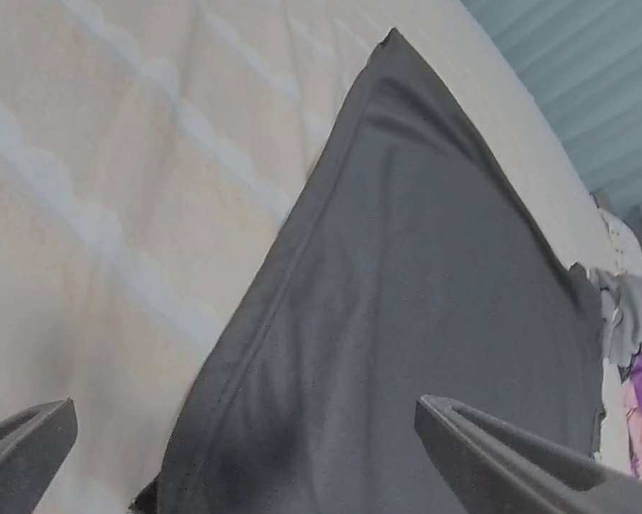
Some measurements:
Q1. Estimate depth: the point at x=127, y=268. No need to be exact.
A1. 12 centimetres.

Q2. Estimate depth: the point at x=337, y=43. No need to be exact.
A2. 29 centimetres.

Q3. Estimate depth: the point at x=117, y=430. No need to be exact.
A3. 11 centimetres.

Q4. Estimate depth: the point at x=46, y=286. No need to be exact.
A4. 10 centimetres.

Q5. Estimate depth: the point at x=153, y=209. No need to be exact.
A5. 14 centimetres.

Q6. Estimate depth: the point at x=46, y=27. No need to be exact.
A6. 12 centimetres.

